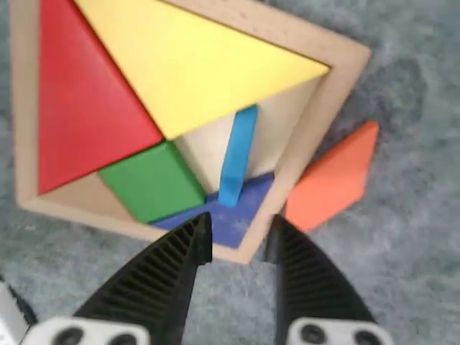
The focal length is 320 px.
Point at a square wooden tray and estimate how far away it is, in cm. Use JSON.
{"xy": [338, 80], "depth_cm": 12.2}
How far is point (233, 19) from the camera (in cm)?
10.9
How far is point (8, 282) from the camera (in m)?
0.202
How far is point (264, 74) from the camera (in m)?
0.120
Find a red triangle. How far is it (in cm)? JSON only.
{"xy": [83, 116], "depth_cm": 13.0}
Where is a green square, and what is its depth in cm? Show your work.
Pixel: (152, 180)
Edges: (120, 200), (189, 170)
Size in pixels = sqrt((189 - 120)^2 + (200 - 170)^2) = 75 px
True size: about 3.7 cm
Depth = focal length * true size / size in pixels = 320 * 3.7 / 75 = 15.8 cm
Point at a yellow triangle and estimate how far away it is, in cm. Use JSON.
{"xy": [195, 68], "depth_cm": 11.9}
